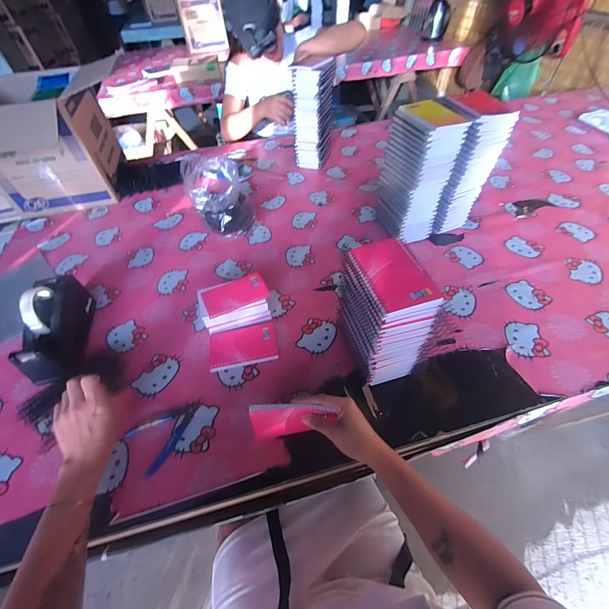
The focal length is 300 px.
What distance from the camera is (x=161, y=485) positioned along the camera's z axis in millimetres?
456

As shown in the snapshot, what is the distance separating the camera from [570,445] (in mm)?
1301

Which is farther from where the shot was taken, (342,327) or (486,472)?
(486,472)

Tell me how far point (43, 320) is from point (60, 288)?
3.30 inches

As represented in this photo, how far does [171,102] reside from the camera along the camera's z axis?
1.886 metres

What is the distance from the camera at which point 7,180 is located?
2.836ft

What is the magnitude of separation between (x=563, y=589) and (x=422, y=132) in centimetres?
155.4

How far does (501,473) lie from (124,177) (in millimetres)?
1811

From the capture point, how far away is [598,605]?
3.358ft

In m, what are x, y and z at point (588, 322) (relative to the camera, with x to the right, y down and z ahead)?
(0.586, 0.037, 0.619)

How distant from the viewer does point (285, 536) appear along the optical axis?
1.792 ft

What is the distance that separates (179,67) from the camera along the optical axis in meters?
1.966

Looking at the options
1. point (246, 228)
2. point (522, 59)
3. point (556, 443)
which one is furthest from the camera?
point (522, 59)

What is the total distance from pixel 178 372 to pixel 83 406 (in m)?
0.161

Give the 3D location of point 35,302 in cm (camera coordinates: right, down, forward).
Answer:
(-50.8, -0.4, 56.7)

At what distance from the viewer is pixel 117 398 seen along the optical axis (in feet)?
1.767

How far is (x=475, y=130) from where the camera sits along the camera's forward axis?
23.67 inches

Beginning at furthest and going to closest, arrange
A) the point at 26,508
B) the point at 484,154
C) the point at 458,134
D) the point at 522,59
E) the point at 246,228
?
the point at 522,59, the point at 246,228, the point at 484,154, the point at 458,134, the point at 26,508

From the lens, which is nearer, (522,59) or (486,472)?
(486,472)

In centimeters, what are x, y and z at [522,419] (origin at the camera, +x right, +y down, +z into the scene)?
(39.5, 20.9, 54.5)

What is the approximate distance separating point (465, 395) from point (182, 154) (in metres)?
1.277

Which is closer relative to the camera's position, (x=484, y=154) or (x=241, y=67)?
(x=484, y=154)

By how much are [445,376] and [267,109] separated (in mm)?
1052
